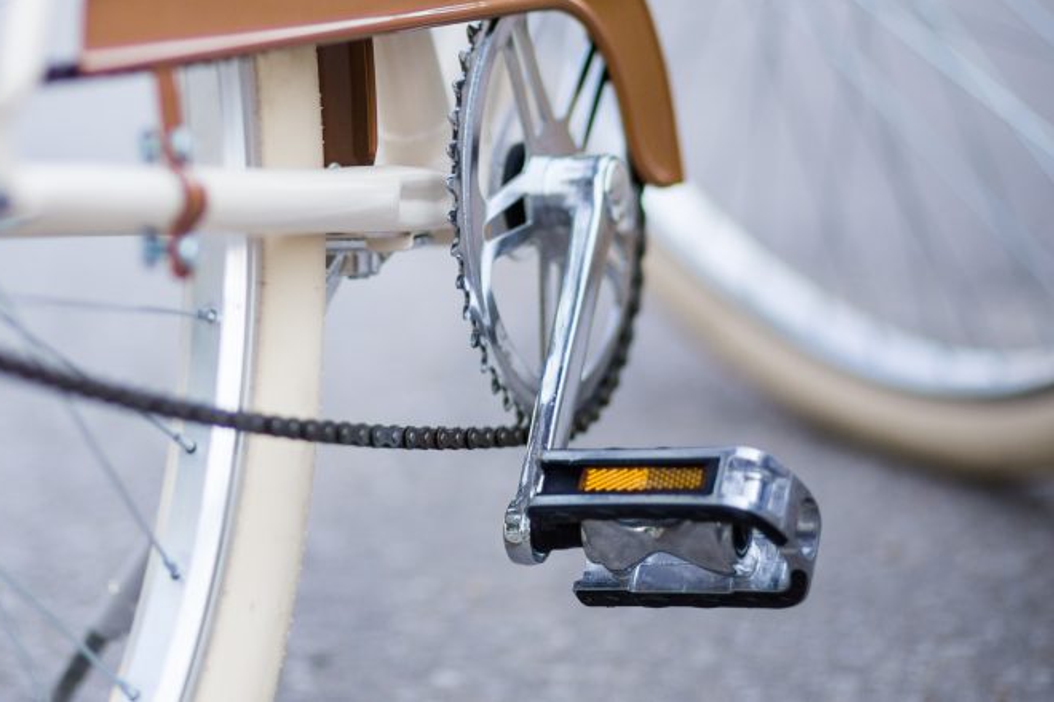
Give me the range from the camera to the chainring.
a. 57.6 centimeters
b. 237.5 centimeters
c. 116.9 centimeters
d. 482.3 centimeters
c
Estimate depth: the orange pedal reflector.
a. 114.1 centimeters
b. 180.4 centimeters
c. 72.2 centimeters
a
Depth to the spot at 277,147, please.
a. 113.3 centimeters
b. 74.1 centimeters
a
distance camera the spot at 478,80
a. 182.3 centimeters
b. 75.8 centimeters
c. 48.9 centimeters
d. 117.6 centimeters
d
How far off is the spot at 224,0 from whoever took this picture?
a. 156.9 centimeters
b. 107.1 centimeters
b
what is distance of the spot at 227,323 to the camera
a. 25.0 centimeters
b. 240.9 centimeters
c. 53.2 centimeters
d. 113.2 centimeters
d
